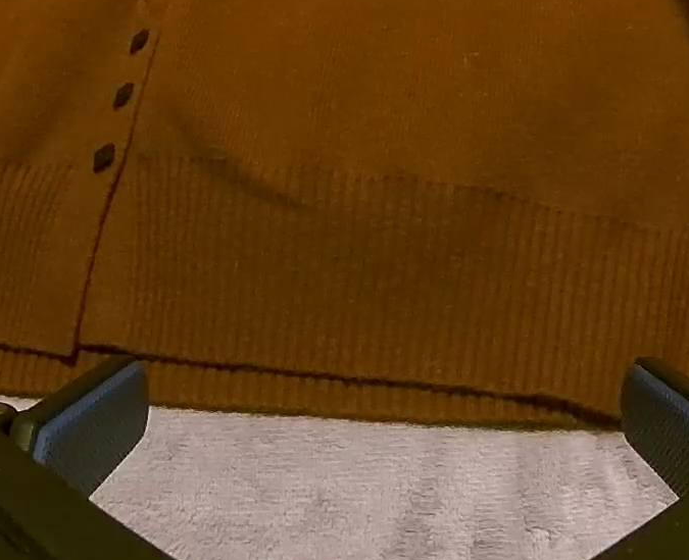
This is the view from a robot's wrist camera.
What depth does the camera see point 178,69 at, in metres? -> Approx. 0.275 metres.
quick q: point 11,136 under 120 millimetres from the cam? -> No.
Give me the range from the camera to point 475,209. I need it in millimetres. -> Approx. 243 millimetres.
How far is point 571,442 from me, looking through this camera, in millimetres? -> Approx. 225 millimetres.
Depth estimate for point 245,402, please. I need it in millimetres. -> Approx. 234 millimetres.
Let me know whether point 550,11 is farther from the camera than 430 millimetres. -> No.
